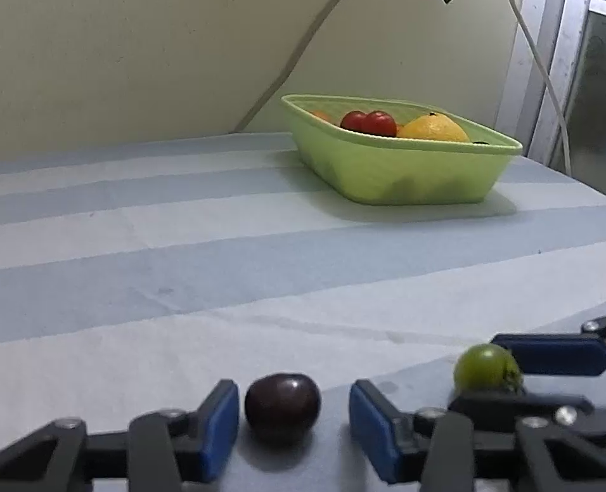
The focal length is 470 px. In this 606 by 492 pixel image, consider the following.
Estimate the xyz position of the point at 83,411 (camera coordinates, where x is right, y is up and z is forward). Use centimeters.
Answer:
(-7.9, -5.8, 14.9)

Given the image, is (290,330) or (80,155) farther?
(80,155)

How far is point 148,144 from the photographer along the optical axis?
1.446 ft

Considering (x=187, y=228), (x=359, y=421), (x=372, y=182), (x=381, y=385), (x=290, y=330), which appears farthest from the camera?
(x=372, y=182)

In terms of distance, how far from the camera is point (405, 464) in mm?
100

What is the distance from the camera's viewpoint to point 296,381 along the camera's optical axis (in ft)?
0.48

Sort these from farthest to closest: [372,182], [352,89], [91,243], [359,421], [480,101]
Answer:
[480,101], [352,89], [372,182], [91,243], [359,421]

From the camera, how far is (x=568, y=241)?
12.88 inches

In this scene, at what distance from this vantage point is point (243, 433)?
152 millimetres

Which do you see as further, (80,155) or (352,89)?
(352,89)

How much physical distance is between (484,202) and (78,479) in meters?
0.36

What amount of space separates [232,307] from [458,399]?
0.355 feet

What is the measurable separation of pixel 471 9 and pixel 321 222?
1.518 feet

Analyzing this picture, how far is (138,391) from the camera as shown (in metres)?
0.16

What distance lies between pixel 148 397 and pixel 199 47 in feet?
1.26

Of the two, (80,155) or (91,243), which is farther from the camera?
(80,155)

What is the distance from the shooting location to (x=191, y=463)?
98mm

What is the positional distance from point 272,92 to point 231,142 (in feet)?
0.29

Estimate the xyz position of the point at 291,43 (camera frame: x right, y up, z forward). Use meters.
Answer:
(-0.012, 0.222, 0.484)

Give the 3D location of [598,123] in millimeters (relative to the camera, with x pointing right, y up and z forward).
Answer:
(434, 189, 582)

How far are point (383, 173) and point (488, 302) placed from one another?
0.12 m

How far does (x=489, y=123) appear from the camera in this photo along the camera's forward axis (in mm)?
684

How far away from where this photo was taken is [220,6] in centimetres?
42.7
